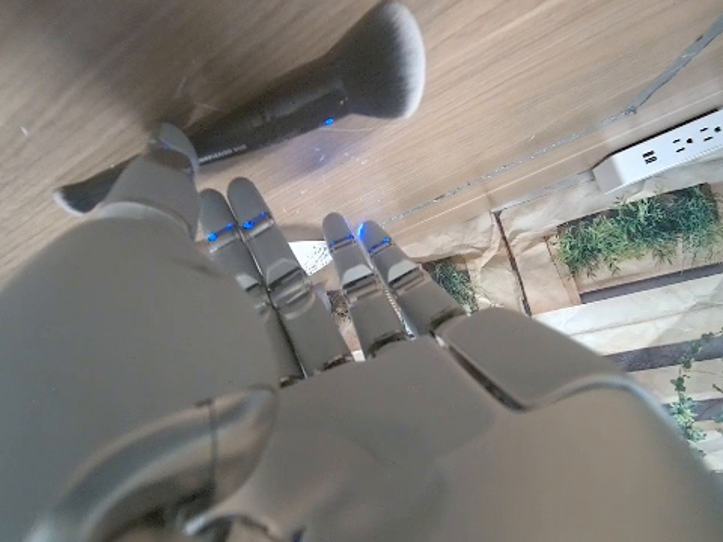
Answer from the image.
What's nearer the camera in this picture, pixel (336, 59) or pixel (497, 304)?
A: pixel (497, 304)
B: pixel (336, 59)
B: pixel (336, 59)
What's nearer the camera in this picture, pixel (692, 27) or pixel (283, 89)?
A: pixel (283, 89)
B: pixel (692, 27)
A: pixel (283, 89)
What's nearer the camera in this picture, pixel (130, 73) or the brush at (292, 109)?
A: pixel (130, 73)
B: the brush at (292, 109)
A: pixel (130, 73)
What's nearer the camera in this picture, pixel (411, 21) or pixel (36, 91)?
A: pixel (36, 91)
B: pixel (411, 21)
A: pixel (36, 91)
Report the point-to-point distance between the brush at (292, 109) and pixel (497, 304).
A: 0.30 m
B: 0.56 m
B: 0.56 m
